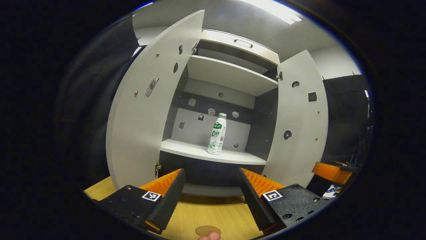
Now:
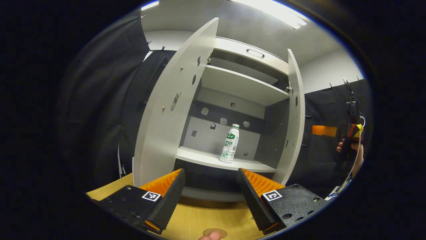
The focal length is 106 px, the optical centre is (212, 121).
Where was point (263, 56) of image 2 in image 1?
[251, 46]
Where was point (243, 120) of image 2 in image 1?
[232, 110]
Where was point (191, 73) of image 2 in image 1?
[171, 61]
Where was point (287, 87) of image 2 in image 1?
[277, 76]
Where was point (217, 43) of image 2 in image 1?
[204, 34]
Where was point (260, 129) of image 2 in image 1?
[250, 119]
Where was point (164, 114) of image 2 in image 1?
[137, 100]
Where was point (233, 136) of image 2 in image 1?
[219, 126]
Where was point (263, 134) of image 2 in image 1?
[253, 125]
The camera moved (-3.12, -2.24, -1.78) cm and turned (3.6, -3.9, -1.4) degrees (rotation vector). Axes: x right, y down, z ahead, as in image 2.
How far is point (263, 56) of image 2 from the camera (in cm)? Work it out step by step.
In image 1: (251, 46)
Lens distortion: too large to triangulate
Depth ≈ 44.5 cm
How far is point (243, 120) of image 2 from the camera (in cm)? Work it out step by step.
In image 1: (232, 110)
Lens distortion: small
Corrected for the turn = (232, 110) rotated by (-3.6, 3.9, 1.4) degrees = (240, 117)
Parallax in x = 240 − 243 = -3 px, too small to triangulate
Depth ≈ 68.8 cm
